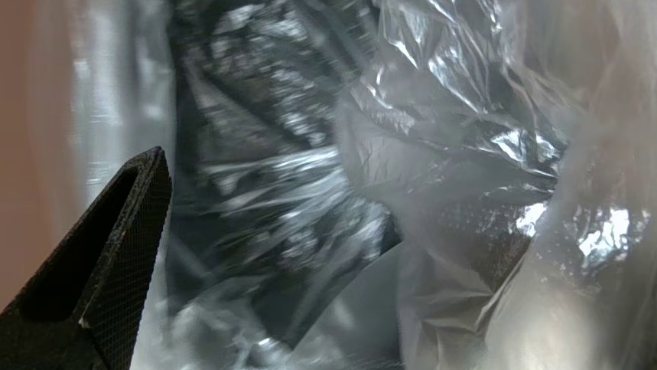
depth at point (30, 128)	60.8 cm
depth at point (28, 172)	61.7 cm
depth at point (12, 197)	60.7 cm
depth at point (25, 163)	61.2 cm
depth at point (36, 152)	61.9 cm
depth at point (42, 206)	64.0 cm
